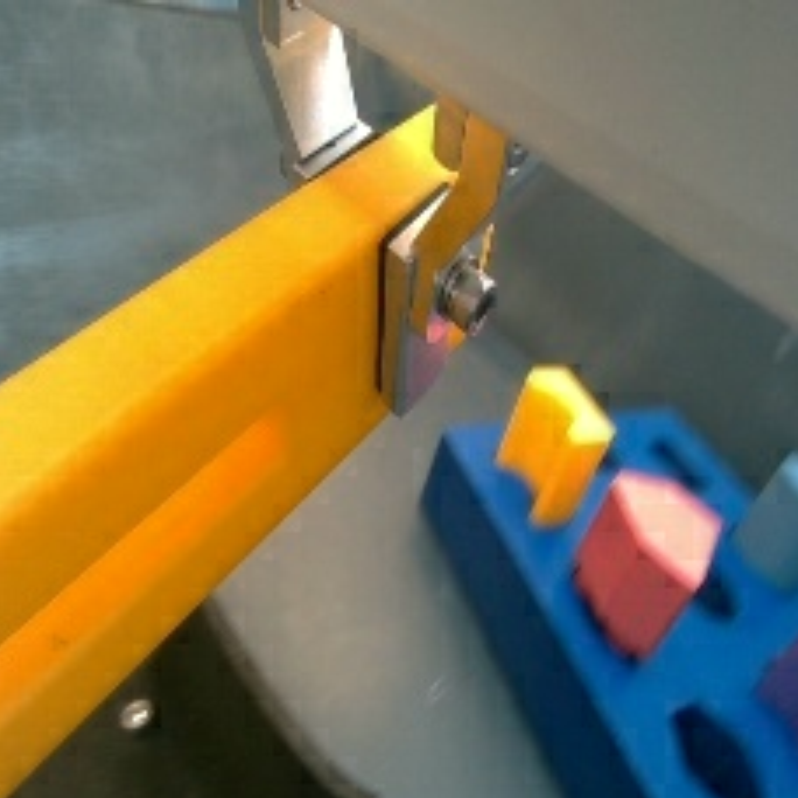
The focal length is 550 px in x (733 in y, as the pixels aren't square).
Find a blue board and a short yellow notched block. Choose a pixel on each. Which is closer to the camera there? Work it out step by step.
Blue board: pixel (607, 722), depth ≈ 25.0 cm
Short yellow notched block: pixel (558, 435), depth ≈ 32.4 cm
Depths: 25.0 < 32.4
Closer: blue board
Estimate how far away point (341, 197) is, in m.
0.112
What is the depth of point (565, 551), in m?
0.315
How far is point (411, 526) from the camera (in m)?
0.371
